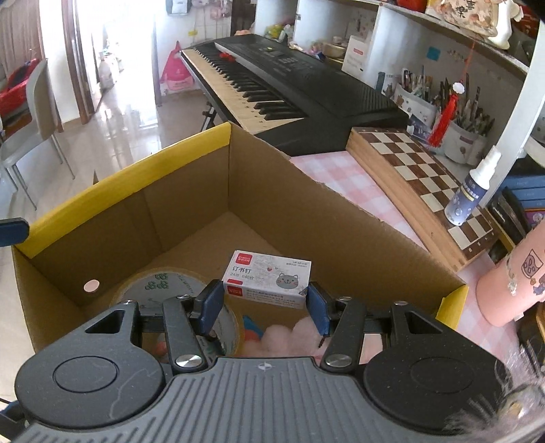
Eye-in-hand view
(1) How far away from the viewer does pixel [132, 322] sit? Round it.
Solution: About 7 centimetres.
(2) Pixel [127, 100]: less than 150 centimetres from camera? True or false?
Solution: False.
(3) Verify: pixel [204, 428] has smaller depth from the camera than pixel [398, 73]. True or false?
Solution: True.
